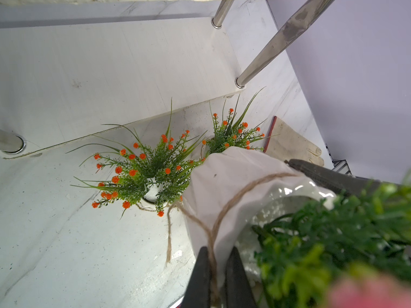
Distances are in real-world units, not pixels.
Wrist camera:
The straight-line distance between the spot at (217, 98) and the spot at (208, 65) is 3 inches.
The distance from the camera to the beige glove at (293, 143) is 23 inches.
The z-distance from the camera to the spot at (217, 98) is 18 inches.
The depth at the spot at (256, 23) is 25 inches.
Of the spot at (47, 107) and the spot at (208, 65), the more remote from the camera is the spot at (208, 65).
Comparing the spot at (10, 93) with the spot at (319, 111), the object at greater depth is the spot at (319, 111).
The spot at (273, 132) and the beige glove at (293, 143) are 3 inches apart.
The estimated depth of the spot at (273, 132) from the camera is 22 inches.
